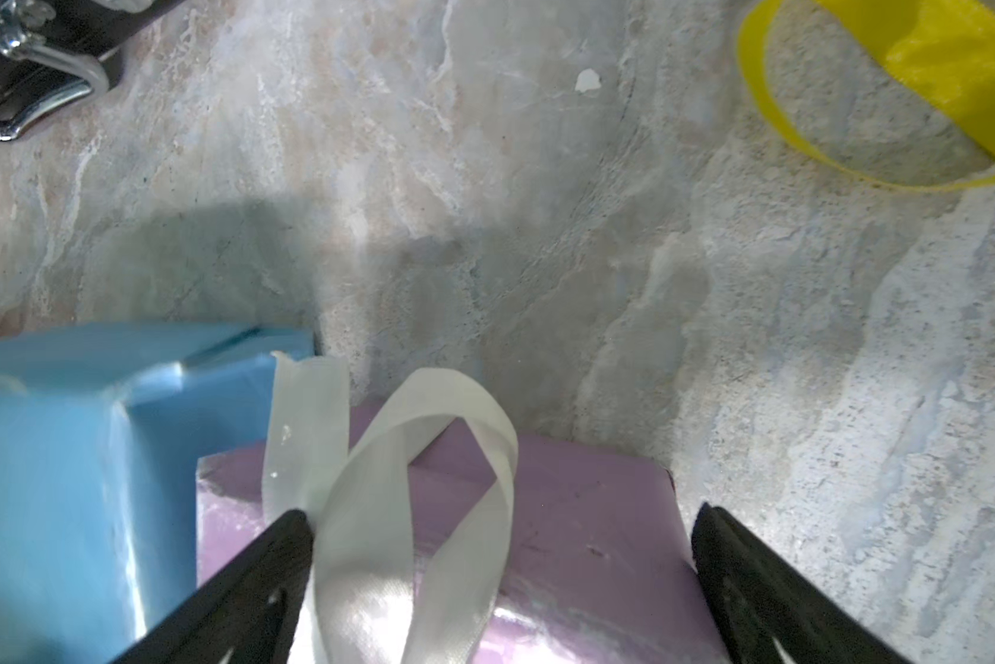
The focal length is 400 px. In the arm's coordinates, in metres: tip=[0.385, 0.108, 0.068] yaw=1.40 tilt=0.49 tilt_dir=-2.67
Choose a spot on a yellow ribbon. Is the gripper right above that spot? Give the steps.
Yellow ribbon: at (936, 38)
Going straight down, the gripper lands at: (495, 531)
Offset right in the picture ≈ 0.108 m
Offset up in the picture ≈ 0.119 m
Picture right, in the arm's axes = (cos(yaw), sin(yaw)) = (cos(1.40), sin(1.40)) = (0.170, 0.985)
Picture up, in the arm's axes = (-sin(yaw), cos(yaw)) = (-0.985, 0.170)
Move = offset right × picture right + offset up × picture up = 0.108 × (0.170, 0.985) + 0.119 × (-0.985, 0.170) = (-0.099, 0.127) m
New position = tip + move = (0.385, 0.108) + (-0.099, 0.127) = (0.286, 0.235) m
Distance to move = √((-0.099)² + 0.127²) = 0.161 m
Lined up (within 0.02 m)? 0.161 ≥ 0.02, so no
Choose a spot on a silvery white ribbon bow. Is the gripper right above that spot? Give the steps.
Silvery white ribbon bow: at (362, 623)
Going straight down, the gripper lands at: (495, 531)
Offset right in the picture ≈ -0.023 m
Offset up in the picture ≈ -0.012 m
Picture right, in the arm's axes = (cos(yaw), sin(yaw)) = (cos(1.40), sin(1.40)) = (0.170, 0.985)
Picture up, in the arm's axes = (-sin(yaw), cos(yaw)) = (-0.985, 0.170)
Move = offset right × picture right + offset up × picture up = -0.023 × (0.170, 0.985) + (-0.012) × (-0.985, 0.170) = (0.008, -0.025) m
New position = tip + move = (0.385, 0.108) + (0.008, -0.025) = (0.393, 0.083) m
Distance to move = √(0.008² + (-0.025)²) = 0.026 m
Lined up (within 0.02 m)? 0.026 ≥ 0.02, so no
